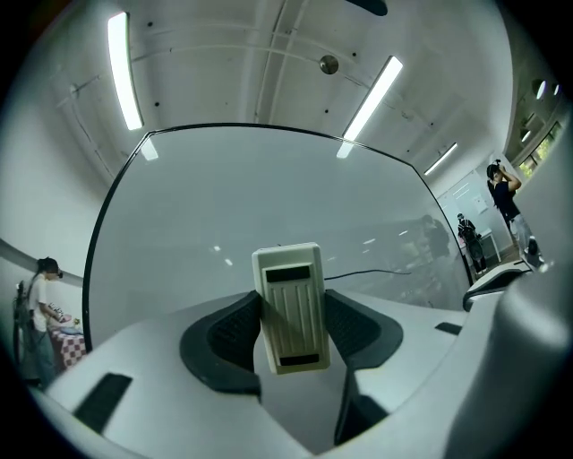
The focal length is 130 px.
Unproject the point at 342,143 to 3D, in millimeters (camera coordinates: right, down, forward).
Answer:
(200, -308, 432)

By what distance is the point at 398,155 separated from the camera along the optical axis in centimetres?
308.1

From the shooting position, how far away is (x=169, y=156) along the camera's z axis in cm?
23.1

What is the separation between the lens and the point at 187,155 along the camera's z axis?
0.800 ft

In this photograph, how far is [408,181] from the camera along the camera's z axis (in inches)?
18.67

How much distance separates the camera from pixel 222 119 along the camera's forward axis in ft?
5.14

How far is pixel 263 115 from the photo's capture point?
162.3 centimetres

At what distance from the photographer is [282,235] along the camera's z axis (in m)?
0.22

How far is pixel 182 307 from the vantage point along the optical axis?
5.34 inches

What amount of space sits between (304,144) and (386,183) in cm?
30.6

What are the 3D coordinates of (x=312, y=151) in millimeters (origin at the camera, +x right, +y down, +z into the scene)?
(68, -214, 352)

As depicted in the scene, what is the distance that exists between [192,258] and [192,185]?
0.14 m

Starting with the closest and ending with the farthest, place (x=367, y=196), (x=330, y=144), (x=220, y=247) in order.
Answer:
(x=220, y=247), (x=367, y=196), (x=330, y=144)

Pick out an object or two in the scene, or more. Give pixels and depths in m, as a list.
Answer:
- eraser [291,305]: 0.095 m

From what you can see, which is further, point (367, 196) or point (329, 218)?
point (367, 196)

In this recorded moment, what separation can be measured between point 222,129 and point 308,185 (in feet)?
0.96

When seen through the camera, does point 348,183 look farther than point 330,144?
No

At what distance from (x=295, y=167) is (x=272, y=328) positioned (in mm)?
307
